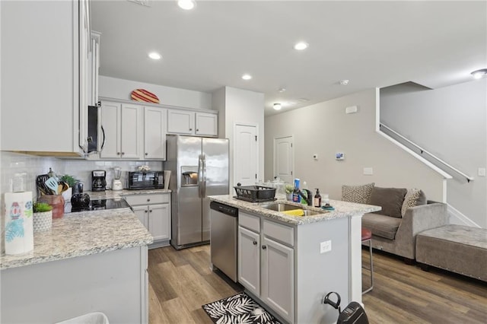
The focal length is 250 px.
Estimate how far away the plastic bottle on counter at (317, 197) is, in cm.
231.6
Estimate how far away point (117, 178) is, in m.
3.996
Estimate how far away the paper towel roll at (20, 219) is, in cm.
109.1
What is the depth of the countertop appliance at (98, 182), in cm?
381.5
